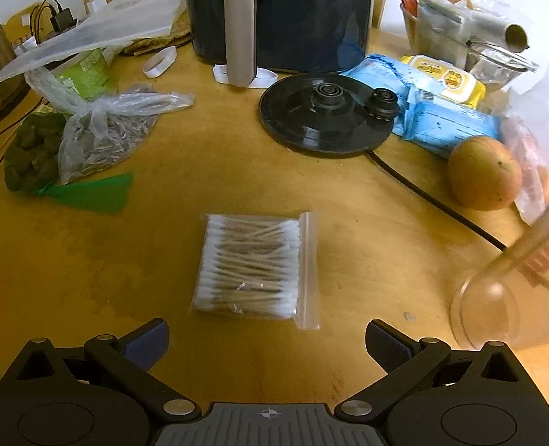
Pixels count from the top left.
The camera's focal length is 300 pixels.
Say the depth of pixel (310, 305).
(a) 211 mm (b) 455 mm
a
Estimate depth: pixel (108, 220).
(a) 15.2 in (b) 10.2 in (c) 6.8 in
b
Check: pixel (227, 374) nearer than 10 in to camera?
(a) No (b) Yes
b
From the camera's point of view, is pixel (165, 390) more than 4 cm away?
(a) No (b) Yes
b
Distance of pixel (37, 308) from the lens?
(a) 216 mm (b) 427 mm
a
